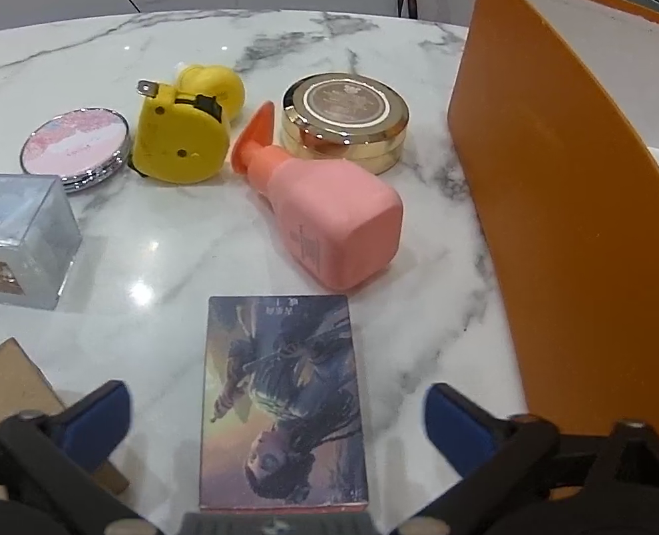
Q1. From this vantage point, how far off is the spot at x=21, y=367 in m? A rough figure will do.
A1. 0.14 m

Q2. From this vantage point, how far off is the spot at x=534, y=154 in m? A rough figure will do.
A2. 0.20 m

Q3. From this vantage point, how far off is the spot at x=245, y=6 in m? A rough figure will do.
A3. 1.18 m

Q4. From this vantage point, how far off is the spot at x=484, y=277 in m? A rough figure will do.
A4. 0.24 m

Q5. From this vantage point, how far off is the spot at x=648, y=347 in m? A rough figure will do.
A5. 0.12 m

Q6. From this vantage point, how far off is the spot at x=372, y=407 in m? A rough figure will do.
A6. 0.19 m

